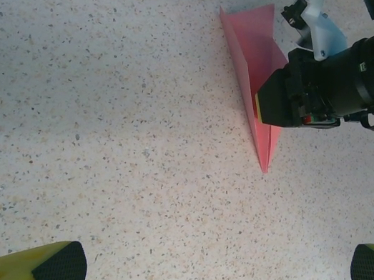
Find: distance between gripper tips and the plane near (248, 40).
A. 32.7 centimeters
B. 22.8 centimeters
A. 32.7 centimeters
